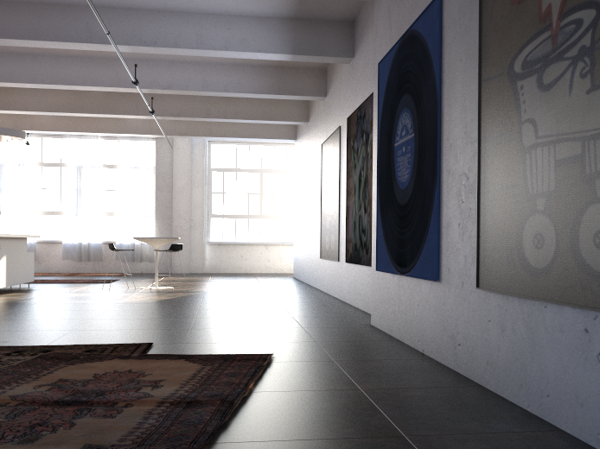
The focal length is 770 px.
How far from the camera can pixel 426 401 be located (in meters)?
4.06

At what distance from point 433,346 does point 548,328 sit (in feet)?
6.82

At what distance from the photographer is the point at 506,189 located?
415 centimetres

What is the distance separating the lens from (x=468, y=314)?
190 inches

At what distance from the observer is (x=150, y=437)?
3.26 m

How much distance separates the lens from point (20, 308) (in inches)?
391

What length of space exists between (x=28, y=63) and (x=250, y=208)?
9.81 meters

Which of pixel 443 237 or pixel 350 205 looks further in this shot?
pixel 350 205

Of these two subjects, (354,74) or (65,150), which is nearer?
(354,74)

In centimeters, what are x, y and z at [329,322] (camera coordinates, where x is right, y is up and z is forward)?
(33, -106, 826)

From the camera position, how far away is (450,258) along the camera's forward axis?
524 cm

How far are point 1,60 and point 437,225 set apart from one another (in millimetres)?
10047

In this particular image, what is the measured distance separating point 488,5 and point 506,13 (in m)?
0.33

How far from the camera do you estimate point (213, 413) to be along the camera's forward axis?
12.0ft

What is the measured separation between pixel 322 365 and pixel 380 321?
2333mm

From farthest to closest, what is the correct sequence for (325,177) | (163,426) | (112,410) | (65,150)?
(65,150), (325,177), (112,410), (163,426)

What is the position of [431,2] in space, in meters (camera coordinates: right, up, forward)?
(1.00, 1.68, 5.76)

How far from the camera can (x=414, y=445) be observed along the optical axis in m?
3.18

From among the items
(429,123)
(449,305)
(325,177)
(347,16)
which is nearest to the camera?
(449,305)

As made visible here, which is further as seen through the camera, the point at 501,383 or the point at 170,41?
the point at 170,41

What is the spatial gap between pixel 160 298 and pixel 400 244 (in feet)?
19.8

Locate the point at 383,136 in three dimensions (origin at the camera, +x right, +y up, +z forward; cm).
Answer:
(82, 86, 752)

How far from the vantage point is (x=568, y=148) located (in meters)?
3.39
